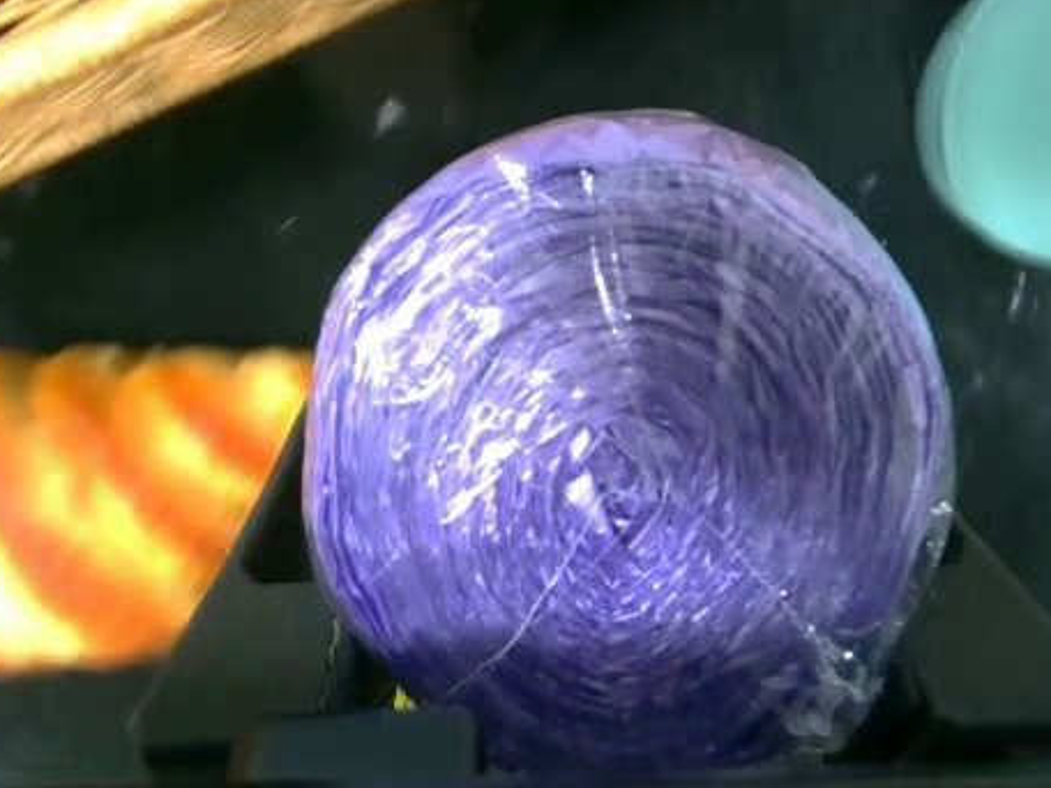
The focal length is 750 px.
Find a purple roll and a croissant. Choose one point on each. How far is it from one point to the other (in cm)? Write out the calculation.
Purple roll: at (625, 420), depth ~ 7.0 cm
Croissant: at (38, 512), depth ~ 15.6 cm
Gap in the image plane ~ 11.3 cm
Depth gap = 15.6 - 7.0 = 8.6 cm
Distance = sqrt(gap in the image plane**2 + depth gap**2) = sqrt(11.3**2 + 8.6**2) = 14.2 cm
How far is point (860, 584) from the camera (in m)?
0.070
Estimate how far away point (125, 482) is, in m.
0.164
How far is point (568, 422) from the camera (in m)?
0.071
